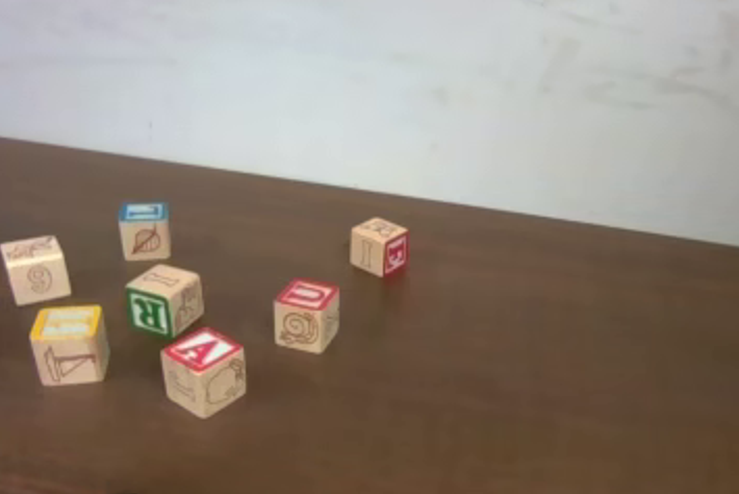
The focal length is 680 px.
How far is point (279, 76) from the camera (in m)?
0.594
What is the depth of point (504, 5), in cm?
54.7
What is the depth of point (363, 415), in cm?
36.6
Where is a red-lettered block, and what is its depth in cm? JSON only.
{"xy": [207, 357], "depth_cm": 34.3}
